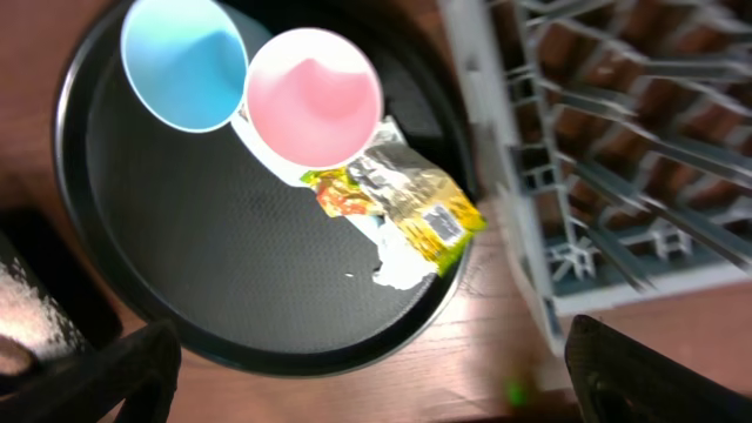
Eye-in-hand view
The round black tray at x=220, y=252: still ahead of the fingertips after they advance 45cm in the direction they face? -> No
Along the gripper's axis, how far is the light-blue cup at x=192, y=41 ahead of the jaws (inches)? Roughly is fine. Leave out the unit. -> 8
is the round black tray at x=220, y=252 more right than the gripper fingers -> No
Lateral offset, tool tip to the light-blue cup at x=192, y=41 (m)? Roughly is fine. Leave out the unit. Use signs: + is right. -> -0.12
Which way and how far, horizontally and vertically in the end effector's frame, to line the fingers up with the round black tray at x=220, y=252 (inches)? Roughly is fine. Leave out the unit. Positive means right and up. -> -6, -4
